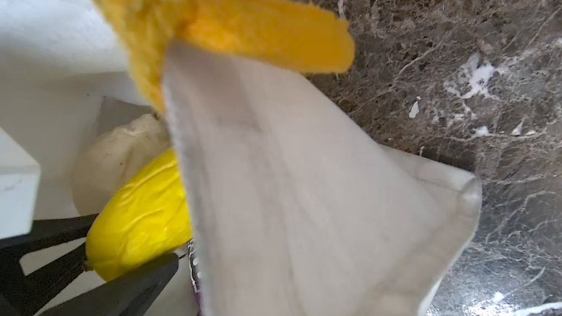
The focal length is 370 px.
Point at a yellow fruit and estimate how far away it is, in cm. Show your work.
Pixel: (143, 218)
Endpoints: (121, 187), (155, 257)
Apparent span = sqrt((155 - 121)^2 + (257 - 187)^2) = 78 px
True span ≈ 4.0 cm
Depth = focal length * true span / apparent span = 370 * 4.0 / 78 = 19.0 cm
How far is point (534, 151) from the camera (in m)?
0.253
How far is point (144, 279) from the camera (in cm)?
19.1
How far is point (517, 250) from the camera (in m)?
0.261
